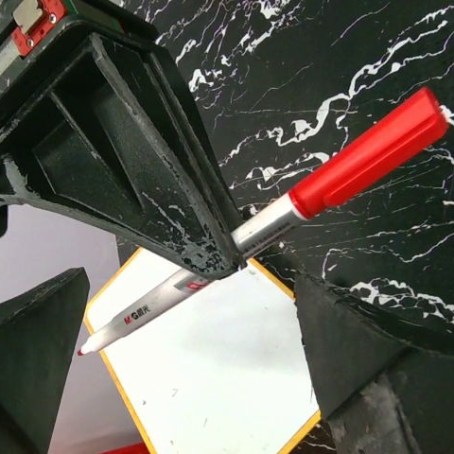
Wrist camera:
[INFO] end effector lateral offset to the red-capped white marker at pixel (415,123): 5.6 centimetres to the right
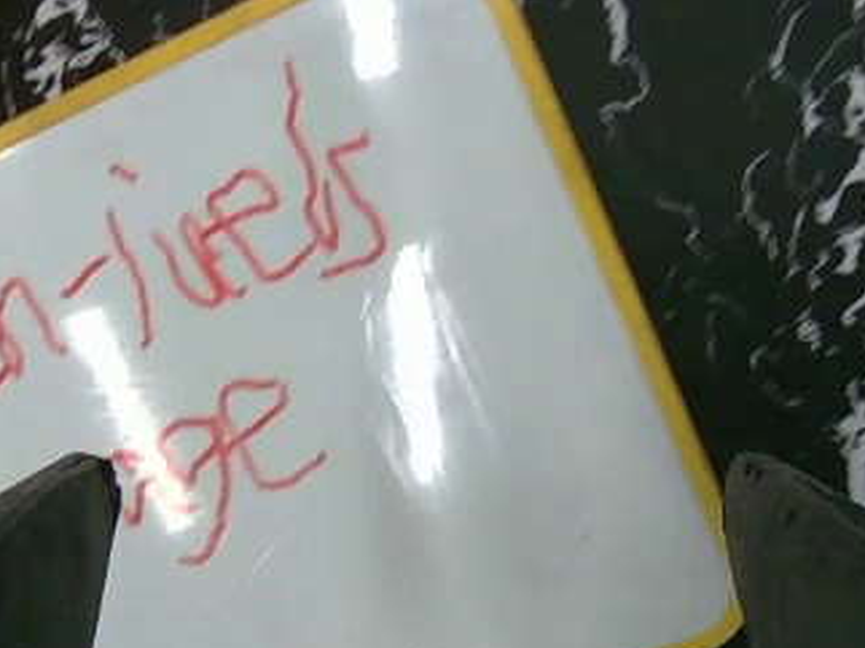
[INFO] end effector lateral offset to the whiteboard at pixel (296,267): 3.4 centimetres to the left
